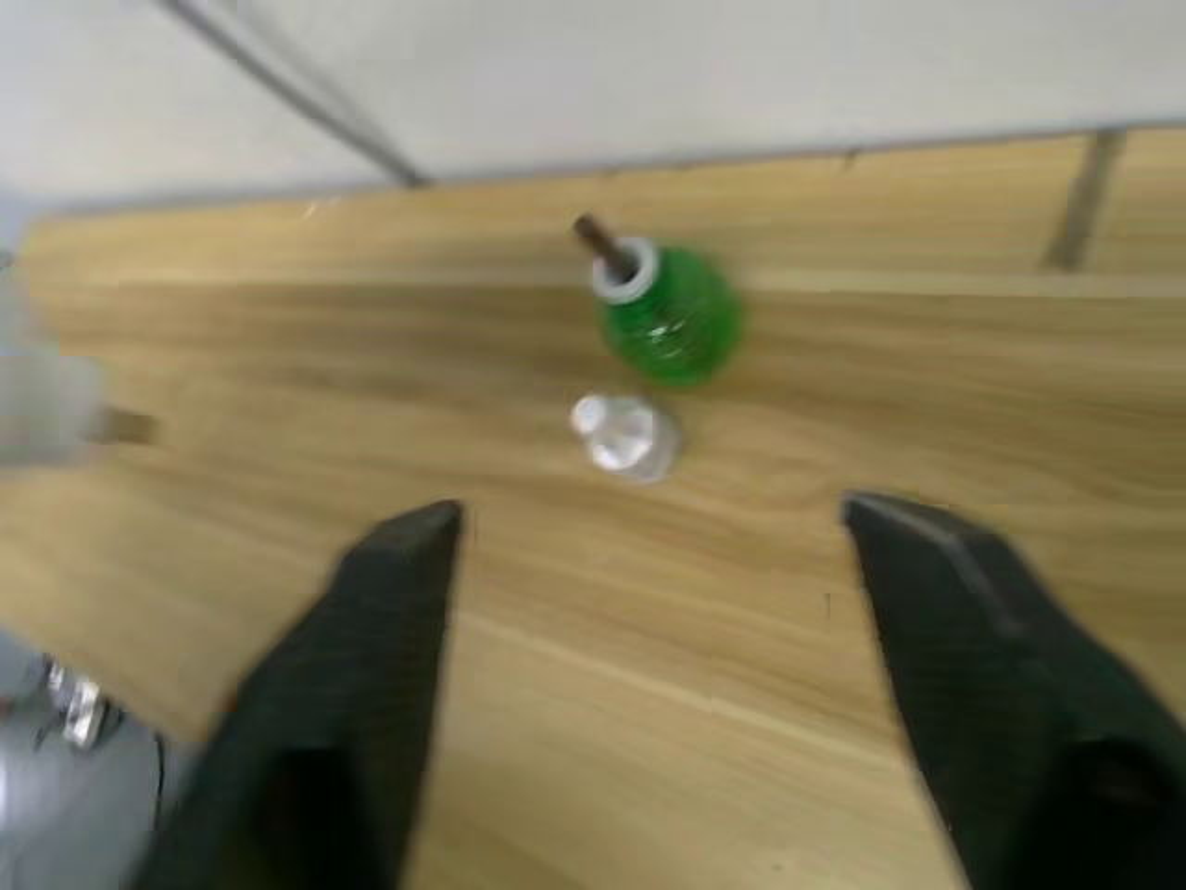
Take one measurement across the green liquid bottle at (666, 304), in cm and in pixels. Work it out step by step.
Actual span ≈ 4.1 cm
Edge pixels: (618, 353), (707, 264)
Span in the image = √((707 − 618)² + (353 − 264)²) = 126 px
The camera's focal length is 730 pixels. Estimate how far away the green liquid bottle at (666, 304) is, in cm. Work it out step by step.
Distance = focal length × actual span ÷ span in the image = 730 × 4.1 ÷ 126 = 23.8 cm
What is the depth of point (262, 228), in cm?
44.4
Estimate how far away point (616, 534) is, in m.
0.264
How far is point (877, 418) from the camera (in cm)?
22.9
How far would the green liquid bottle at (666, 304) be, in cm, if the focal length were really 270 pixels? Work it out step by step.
Distance = focal length × actual span ÷ span in the image = 270 × 4.1 ÷ 126 = 8.8 cm
